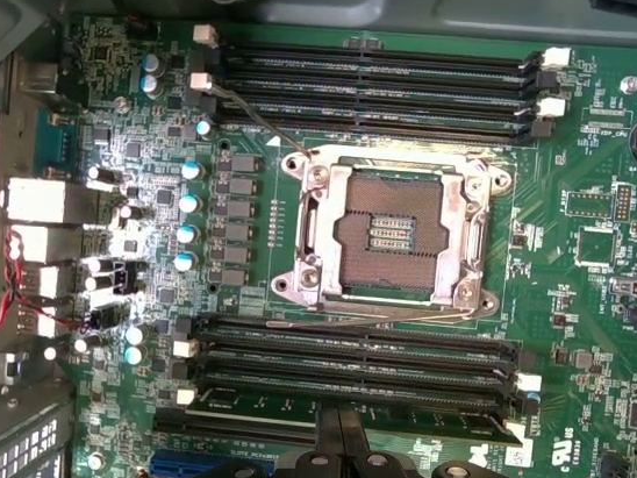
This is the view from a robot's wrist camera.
How far is the ram at 427,415 from me, looking through this camera? -> 0.200m
What's the camera depth reading for the bank at 351,363? -> 0.209m
Estimate the true distance between the ram at 427,415 and the bank at 351,363. -> 0.040m
How far away does the CPU socket at 398,228 sit from the point where this was shot? -> 0.210m
